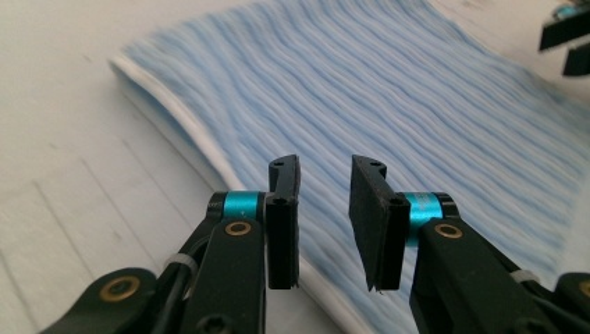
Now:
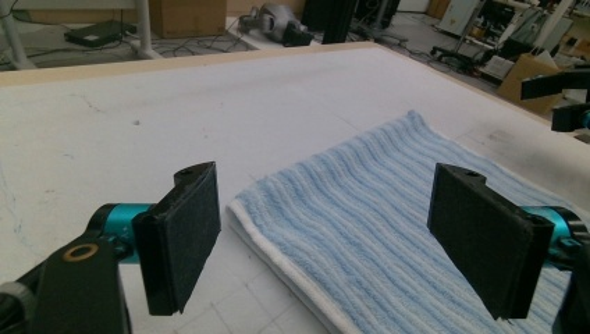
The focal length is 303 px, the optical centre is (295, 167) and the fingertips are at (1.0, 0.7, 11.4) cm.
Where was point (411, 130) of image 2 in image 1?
out of view
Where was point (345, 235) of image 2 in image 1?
[244, 95]
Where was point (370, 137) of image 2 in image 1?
out of view
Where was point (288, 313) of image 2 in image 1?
[167, 167]
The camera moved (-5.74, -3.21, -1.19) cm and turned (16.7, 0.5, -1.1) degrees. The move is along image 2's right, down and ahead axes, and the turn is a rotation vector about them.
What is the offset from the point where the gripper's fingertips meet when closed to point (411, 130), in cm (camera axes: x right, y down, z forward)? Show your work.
In image 1: out of view, so can't triangulate
Depth by eye ≈ 34.1 cm
Right of the camera = (x - centre x) · depth / focal length = (411 - 295) · 34.1 / 303 = 13.1 cm
Down from the camera = (y - centre y) · depth / focal length = (130 - 167) · 34.1 / 303 = -4.2 cm
From the fingertips = (right, down, depth) - fingertips = (13.1, -4.2, 34.1) - (1.0, 0.7, 11.4) = (12.1, -4.9, 22.7) cm
Is that point where the fingertips would close? no
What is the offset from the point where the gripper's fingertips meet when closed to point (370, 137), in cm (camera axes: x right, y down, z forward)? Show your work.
In image 1: out of view, so can't triangulate
Depth by eye ≈ 29.5 cm
Right of the camera = (x - centre x) · depth / focal length = (370 - 295) · 29.5 / 303 = 7.3 cm
Down from the camera = (y - centre y) · depth / focal length = (137 - 167) · 29.5 / 303 = -2.9 cm
From the fingertips = (right, down, depth) - fingertips = (7.3, -2.9, 29.5) - (1.0, 0.7, 11.4) = (6.3, -3.6, 18.1) cm
Is that point where the fingertips would close? no
